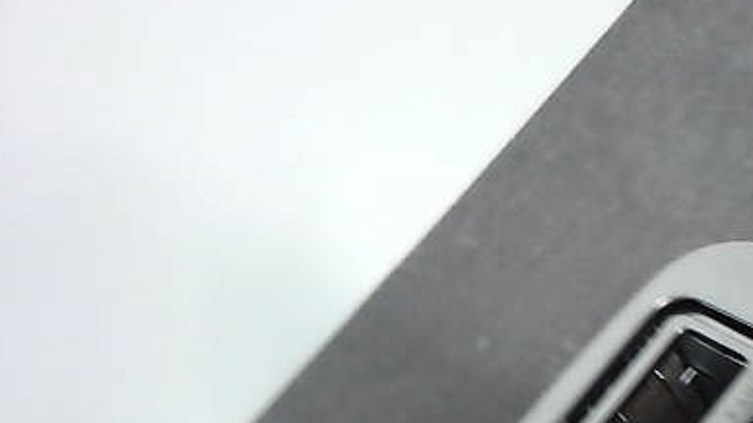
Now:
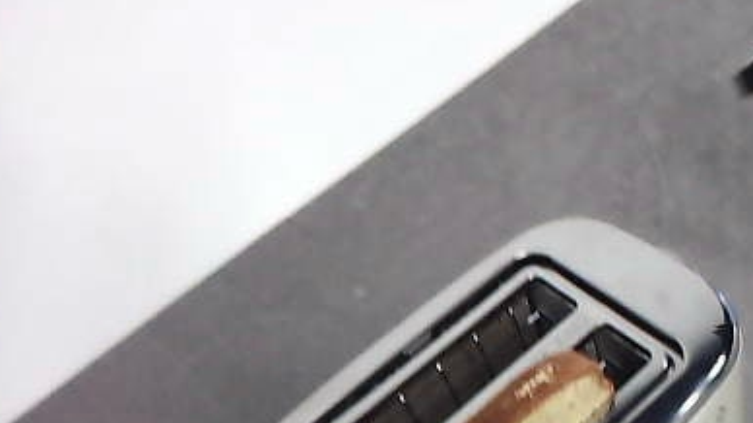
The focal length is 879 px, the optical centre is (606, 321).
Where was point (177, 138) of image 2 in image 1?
[264, 208]
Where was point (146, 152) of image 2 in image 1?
[234, 230]
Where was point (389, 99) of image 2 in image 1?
[481, 117]
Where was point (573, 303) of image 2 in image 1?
[741, 358]
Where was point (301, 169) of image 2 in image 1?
[401, 213]
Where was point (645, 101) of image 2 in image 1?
out of view
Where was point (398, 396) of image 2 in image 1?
out of view
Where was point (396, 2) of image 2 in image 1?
[471, 8]
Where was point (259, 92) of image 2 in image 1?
[340, 139]
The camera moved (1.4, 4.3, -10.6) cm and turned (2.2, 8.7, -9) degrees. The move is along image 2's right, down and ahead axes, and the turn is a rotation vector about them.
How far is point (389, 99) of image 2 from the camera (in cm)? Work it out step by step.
Match in image 1: (481, 117)
Lens distortion: small
Corrected for the turn = (481, 117) rotated by (-2.2, -8.7, 9) degrees = (375, 118)
Disparity in y = 118 − 99 = 19 px
Pixels from centre = 118 − 321 = -203 px
Depth = (focal length × move down − pixels from centre × move ahead) ÷ disparity = (879 × 4.3 − (-203) × (-10.6)) ÷ 19 = (3779.7 − 2151.8) ÷ 19 = 1627.9 ÷ 19 = 85.7 cm
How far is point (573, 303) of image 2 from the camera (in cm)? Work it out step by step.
Match in image 1: (741, 358)
Lens distortion: small
Corrected for the turn = (741, 358) rotated by (-2.2, -8.7, 9) degrees = (597, 401)
Disparity in y = 401 − 303 = 98 px
Pixels from centre = 401 − 321 = 80 px
Depth = (focal length × move down − pixels from centre × move ahead) ÷ disparity = (879 × 4.3 − 80 × (-10.6)) ÷ 98 = (3779.7 − (-848)) ÷ 98 = 4627.7 ÷ 98 = 47.2 cm
